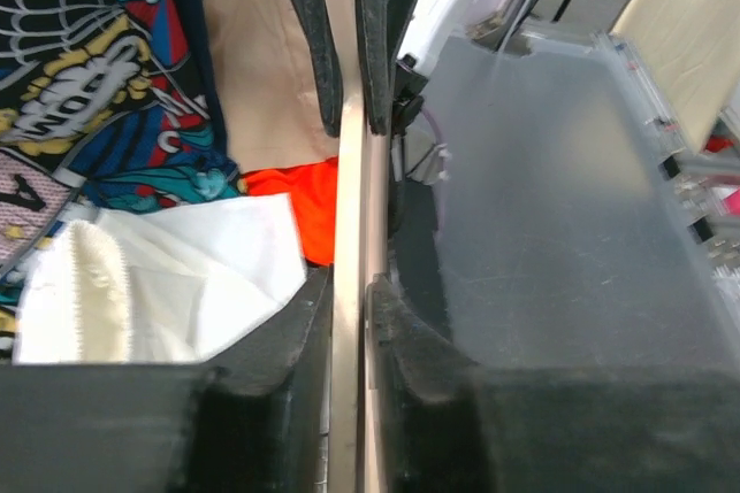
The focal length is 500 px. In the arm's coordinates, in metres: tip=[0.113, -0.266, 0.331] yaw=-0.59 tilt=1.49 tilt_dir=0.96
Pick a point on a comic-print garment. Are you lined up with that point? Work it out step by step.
Comic-print garment: pixel (47, 124)
Where the gripper would land if lowered vertically: (348, 281)
Offset right in the picture ≈ -0.200 m
Offset up in the picture ≈ 0.216 m
Picture right, in the arm's axes = (cos(yaw), sin(yaw)) = (cos(-0.59), sin(-0.59)) = (0.831, -0.556)
Picture up, in the arm's axes = (-sin(yaw), cos(yaw)) = (0.556, 0.831)
Move = offset right × picture right + offset up × picture up = -0.200 × (0.831, -0.556) + 0.216 × (0.556, 0.831) = (-0.046, 0.291) m
Target = tip + move = (0.113, -0.266) + (-0.046, 0.291) = (0.067, 0.025) m
Length of the move = √((-0.046)² + 0.291²) = 0.295 m
Lined up (within 0.02 m)? 0.295 ≥ 0.02, so no
